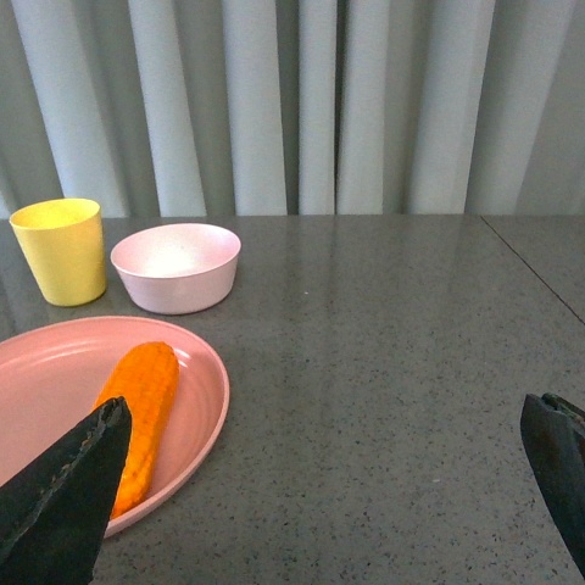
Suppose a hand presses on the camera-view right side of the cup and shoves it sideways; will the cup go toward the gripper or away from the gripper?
Away from the gripper
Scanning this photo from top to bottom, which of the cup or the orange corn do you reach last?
The orange corn
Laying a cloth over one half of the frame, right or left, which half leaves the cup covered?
Left
